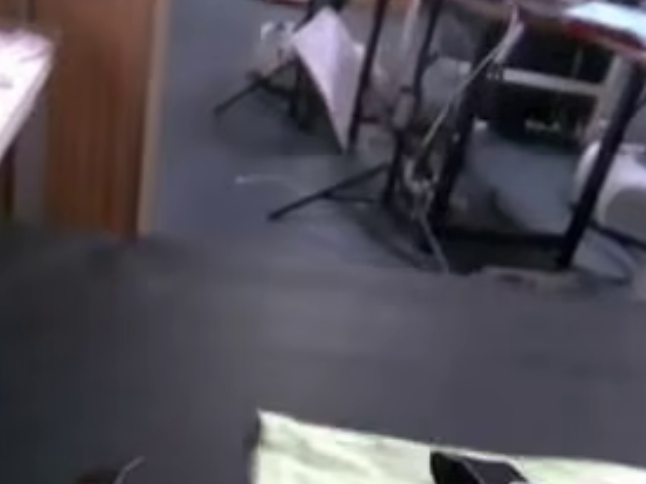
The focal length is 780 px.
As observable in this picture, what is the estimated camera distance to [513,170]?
345.1 cm

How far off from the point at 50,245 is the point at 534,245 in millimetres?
2367

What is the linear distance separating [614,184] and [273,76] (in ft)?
5.26

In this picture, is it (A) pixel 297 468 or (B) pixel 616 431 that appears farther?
(B) pixel 616 431

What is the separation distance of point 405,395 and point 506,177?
303.6 cm

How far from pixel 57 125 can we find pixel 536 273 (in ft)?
5.73

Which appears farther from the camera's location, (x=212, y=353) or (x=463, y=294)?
(x=463, y=294)

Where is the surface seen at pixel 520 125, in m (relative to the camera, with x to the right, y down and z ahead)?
(0.996, -0.586, 4.072)

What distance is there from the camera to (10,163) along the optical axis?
1.04 meters

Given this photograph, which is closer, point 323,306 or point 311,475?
point 311,475

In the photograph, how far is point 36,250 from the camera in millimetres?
496

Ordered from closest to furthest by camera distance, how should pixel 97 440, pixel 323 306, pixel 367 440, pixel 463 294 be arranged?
1. pixel 97 440
2. pixel 367 440
3. pixel 323 306
4. pixel 463 294

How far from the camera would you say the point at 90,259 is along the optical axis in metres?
0.50

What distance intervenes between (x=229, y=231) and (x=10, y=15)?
1249 millimetres

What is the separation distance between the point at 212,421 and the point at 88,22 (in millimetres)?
789

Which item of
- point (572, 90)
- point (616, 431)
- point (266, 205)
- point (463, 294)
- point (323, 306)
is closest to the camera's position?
point (616, 431)

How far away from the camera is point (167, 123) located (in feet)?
10.31

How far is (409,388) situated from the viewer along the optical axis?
0.45m

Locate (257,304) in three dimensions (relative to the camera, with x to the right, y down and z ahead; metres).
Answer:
(-0.043, 0.040, 0.496)

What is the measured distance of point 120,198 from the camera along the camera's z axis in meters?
1.02

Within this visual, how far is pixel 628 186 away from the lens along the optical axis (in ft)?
9.34

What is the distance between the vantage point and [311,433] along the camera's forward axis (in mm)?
394

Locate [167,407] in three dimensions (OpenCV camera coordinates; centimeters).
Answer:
(-8.1, 8.6, 39.0)
